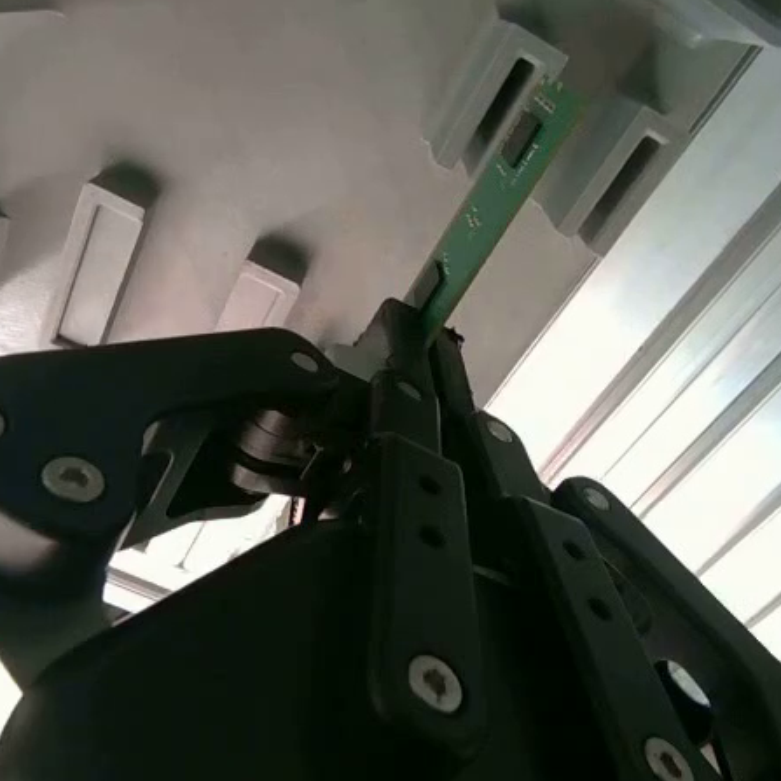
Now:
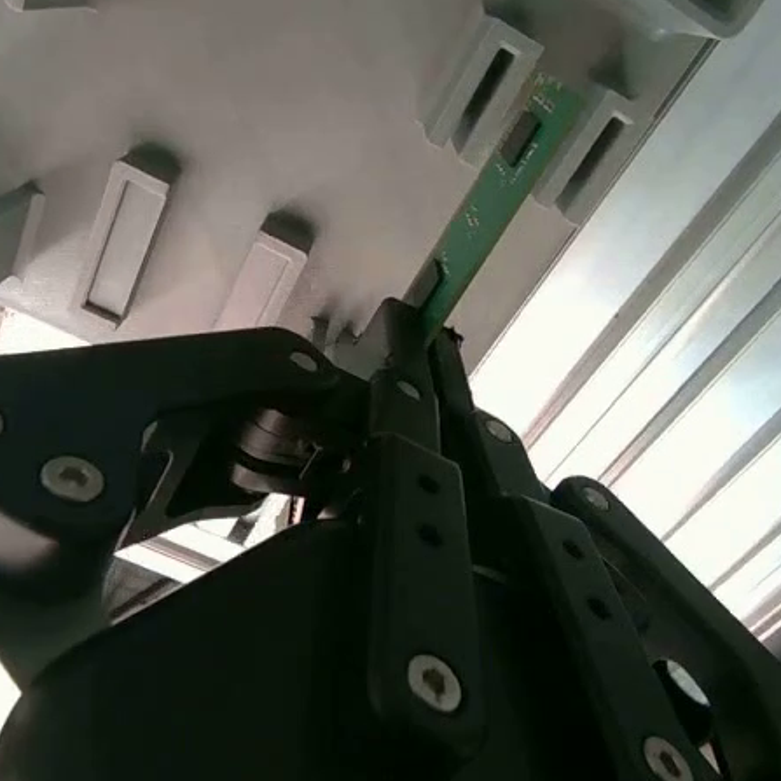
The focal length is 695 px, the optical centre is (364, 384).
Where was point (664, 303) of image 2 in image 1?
[697, 331]
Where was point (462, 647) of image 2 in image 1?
on the gripper
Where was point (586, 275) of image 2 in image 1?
[608, 305]
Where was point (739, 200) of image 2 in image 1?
[780, 224]
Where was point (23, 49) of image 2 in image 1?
out of view
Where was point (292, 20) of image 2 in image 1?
[282, 25]
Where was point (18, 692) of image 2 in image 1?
on the gripper
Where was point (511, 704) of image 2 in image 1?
on the gripper
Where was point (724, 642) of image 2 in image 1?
on the gripper
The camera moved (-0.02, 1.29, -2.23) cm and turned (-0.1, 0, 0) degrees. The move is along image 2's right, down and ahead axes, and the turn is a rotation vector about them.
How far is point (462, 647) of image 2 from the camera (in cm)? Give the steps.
Match in image 1: it moves with the camera, so can't triangulate
Depth ≈ 7.0 cm
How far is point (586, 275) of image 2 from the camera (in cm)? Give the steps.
Match in image 1: (608, 305)
Lens distortion: small
Corrected for the turn = (608, 305) rotated by (0.1, 0, 0) degrees = (608, 304)
Shift in y = 304 − 275 = 29 px
Pixels from centre = 304 − 384 = -80 px
Depth = (focal length × move down − pixels from centre × move ahead) ÷ shift = (695 × 1.29 − (-80) × (-2.23)) ÷ 29 = (896.55 − 178.4) ÷ 29 = 718.15 ÷ 29 = 24.8 cm
